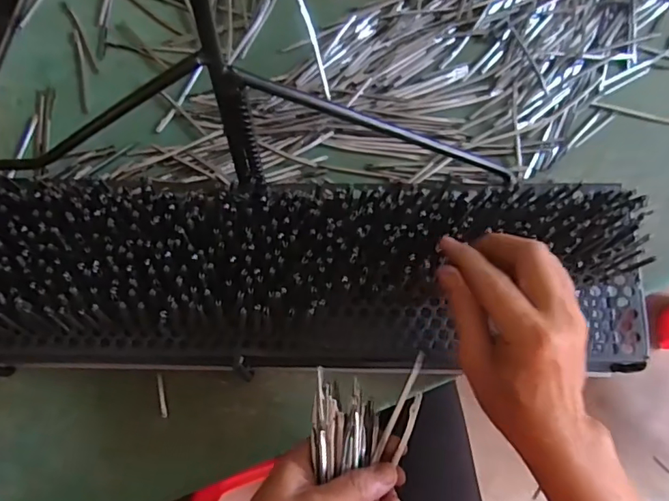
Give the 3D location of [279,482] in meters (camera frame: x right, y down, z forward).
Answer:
(-0.037, 0.152, 0.311)

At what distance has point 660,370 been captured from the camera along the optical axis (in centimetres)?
107.1

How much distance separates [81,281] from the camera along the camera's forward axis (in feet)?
1.106

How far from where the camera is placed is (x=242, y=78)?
30.2cm

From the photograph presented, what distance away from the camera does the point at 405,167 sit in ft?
1.687

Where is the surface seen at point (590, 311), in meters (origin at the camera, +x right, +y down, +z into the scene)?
(0.194, 0.050, 0.393)

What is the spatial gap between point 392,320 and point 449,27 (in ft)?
1.185

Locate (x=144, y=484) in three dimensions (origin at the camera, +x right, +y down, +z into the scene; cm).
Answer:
(-16.1, 19.8, 39.7)

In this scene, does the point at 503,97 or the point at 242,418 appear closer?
the point at 242,418

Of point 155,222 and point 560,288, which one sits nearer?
point 560,288

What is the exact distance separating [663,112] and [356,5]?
0.343m

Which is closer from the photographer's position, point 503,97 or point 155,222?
point 155,222

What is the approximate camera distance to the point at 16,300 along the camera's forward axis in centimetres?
32.7

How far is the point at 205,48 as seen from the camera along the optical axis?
0.927 feet

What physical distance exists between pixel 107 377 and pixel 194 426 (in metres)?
0.091

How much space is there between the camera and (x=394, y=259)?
35.0 cm

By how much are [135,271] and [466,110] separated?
0.377 meters

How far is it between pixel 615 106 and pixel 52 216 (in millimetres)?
544

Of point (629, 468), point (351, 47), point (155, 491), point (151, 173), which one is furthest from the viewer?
point (629, 468)

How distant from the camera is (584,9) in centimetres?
59.6

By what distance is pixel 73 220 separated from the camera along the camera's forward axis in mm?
352

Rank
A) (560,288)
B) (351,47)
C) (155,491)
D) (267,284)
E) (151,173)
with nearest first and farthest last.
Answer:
(560,288)
(267,284)
(155,491)
(151,173)
(351,47)

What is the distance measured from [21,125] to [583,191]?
530 mm
